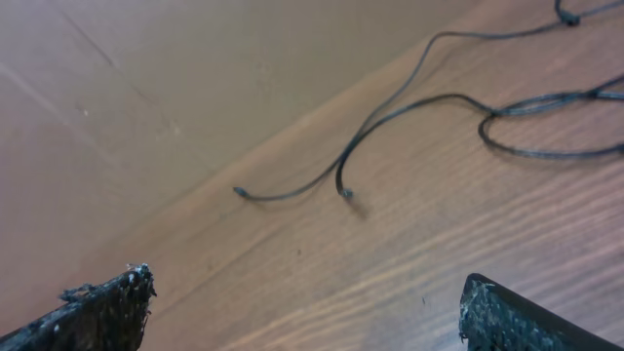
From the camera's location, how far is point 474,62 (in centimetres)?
40.9

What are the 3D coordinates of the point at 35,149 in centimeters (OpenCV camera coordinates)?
(-48.7, -4.3, 55.7)

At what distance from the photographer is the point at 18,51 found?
1.562 ft

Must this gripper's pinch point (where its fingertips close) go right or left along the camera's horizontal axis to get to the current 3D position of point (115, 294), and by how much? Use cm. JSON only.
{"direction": "left", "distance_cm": 4.7}

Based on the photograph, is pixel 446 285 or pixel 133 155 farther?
pixel 133 155

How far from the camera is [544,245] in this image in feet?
0.703

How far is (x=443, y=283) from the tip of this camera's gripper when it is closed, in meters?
0.177

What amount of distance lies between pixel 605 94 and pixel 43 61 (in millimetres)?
710

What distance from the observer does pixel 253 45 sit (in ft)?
1.685

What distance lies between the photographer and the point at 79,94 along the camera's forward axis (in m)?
0.519

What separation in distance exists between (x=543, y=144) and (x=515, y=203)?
0.066 meters

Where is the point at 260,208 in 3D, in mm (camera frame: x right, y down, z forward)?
(-67, 48, 441)

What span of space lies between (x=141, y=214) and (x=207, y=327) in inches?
16.04

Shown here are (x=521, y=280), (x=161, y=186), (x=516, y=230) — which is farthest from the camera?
(x=161, y=186)

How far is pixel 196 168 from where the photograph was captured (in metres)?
0.616

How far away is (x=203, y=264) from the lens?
0.420m

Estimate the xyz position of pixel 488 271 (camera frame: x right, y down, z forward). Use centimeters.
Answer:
(12.7, 6.9, 22.2)

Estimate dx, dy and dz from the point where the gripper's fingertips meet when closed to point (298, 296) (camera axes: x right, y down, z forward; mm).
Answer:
(-10, 81, 203)

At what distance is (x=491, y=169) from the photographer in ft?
0.920

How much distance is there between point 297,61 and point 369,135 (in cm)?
20.4

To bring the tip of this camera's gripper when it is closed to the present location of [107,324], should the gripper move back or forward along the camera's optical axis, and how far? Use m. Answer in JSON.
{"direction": "back", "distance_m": 0.021}

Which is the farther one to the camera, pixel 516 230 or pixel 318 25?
pixel 318 25

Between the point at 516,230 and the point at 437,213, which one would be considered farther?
the point at 437,213

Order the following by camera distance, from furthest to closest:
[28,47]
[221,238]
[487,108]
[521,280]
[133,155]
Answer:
[133,155] > [28,47] > [221,238] > [487,108] > [521,280]

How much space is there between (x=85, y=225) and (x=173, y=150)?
26.6cm

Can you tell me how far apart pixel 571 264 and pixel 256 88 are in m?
0.483

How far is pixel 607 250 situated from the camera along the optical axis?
0.636ft
